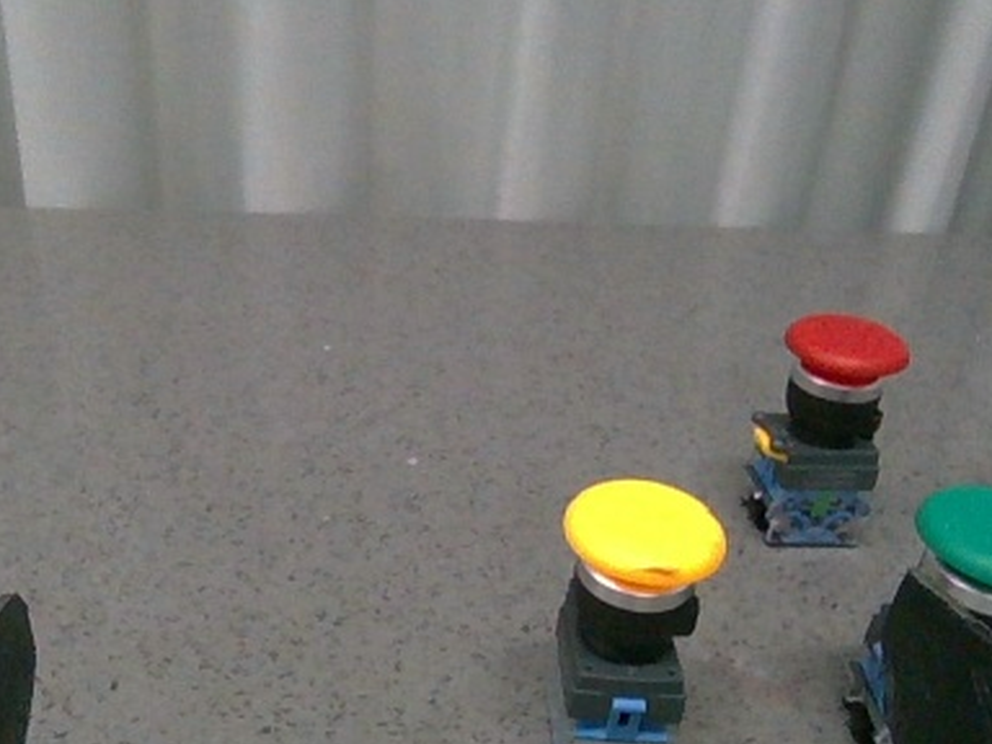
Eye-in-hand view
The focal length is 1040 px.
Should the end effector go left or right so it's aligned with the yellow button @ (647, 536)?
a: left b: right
b
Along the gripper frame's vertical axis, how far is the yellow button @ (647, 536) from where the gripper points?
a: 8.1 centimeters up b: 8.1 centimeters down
b
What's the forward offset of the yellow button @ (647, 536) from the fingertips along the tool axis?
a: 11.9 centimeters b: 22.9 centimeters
a
